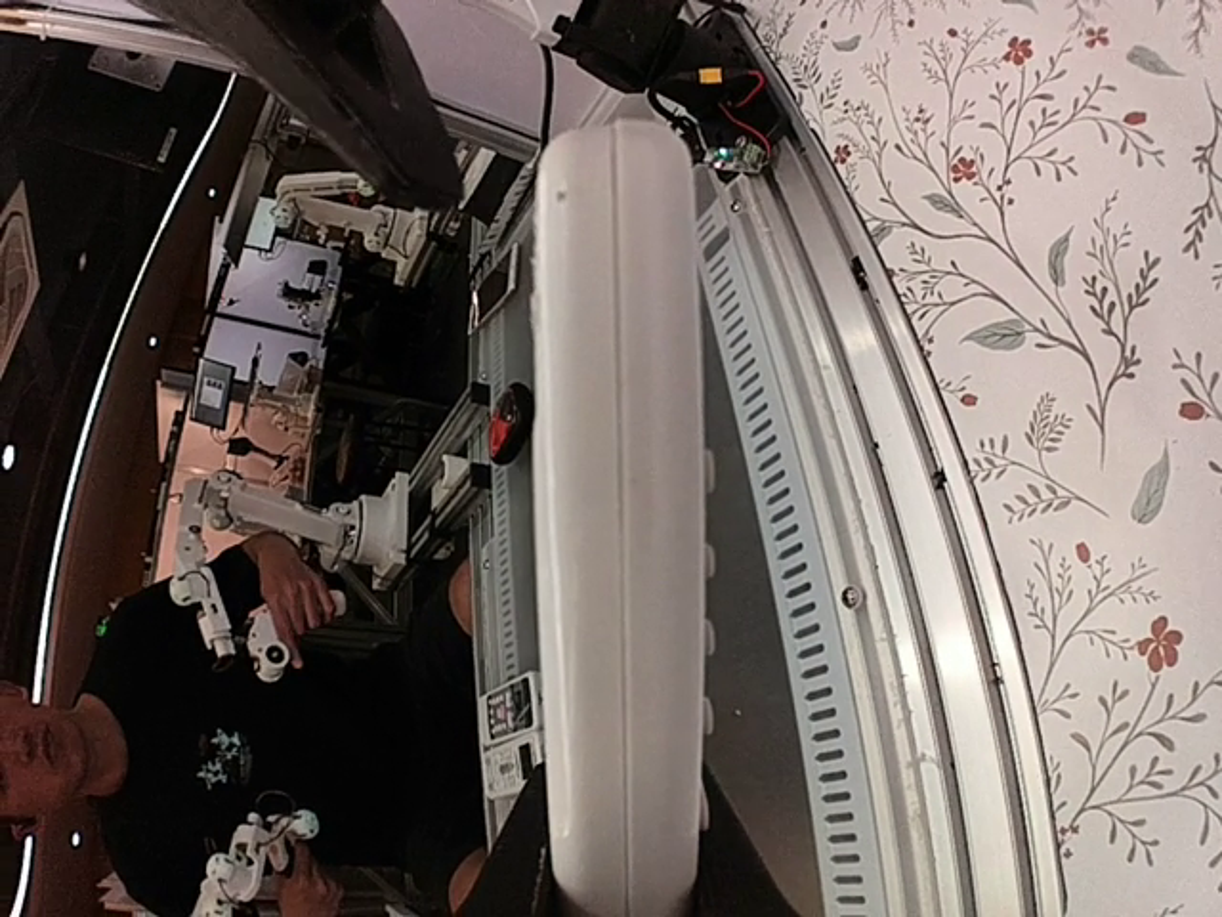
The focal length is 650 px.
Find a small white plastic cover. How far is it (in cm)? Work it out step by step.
Pixel: (617, 300)
Endpoints: (537, 521), (703, 516)
Apparent span = √((703 - 537)² + (521 - 516)²) = 166 px
Actual span ≈ 1.6 cm
Depth = focal length × actual span / apparent span = 650 × 1.6 / 166 = 6.3 cm
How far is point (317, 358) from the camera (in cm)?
330.8
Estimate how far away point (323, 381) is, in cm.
304.6
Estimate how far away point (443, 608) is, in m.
0.853
